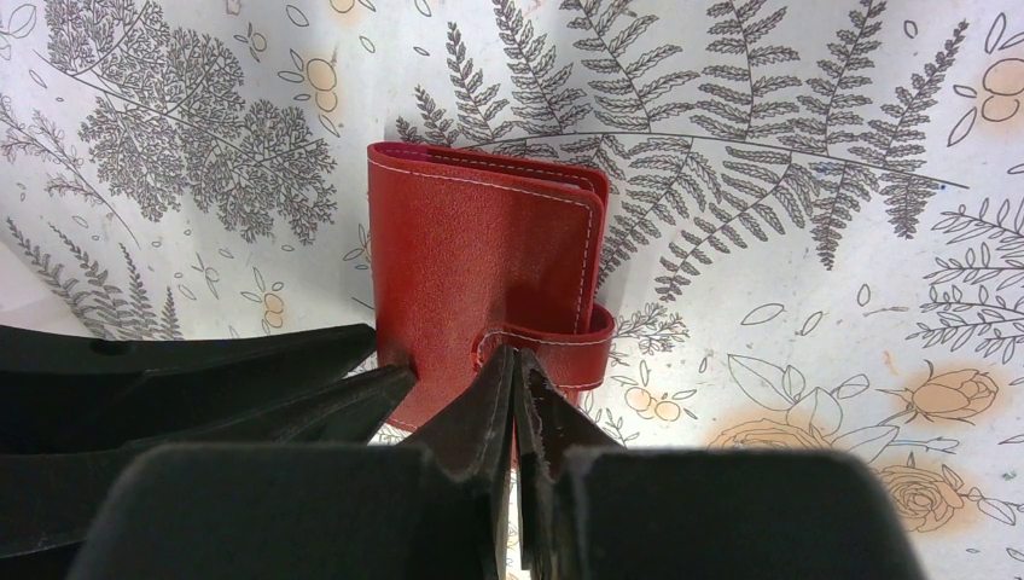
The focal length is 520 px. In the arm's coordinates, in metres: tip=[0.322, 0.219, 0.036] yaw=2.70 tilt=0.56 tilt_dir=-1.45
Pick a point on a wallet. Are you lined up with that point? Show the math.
Wallet: pixel (484, 220)
Where the gripper would land: (545, 315)
Offset right in the image ≈ -0.012 m
Offset up in the image ≈ 0.037 m
Image right, in the arm's axes = (cos(yaw), sin(yaw)) = (cos(2.70), sin(2.70)) = (-0.904, 0.427)
Image up, in the arm's axes = (-sin(yaw), cos(yaw)) = (-0.427, -0.904)
Move = offset right × image right + offset up × image up = -0.012 × (-0.904, 0.427) + 0.037 × (-0.427, -0.904) = (-0.005, -0.039) m
New position = tip + move = (0.322, 0.219) + (-0.005, -0.039) = (0.317, 0.180) m
Distance to move = √((-0.005)² + (-0.039)²) = 0.039 m
Lined up (within 0.02 m)? 0.039 ≥ 0.02, so no
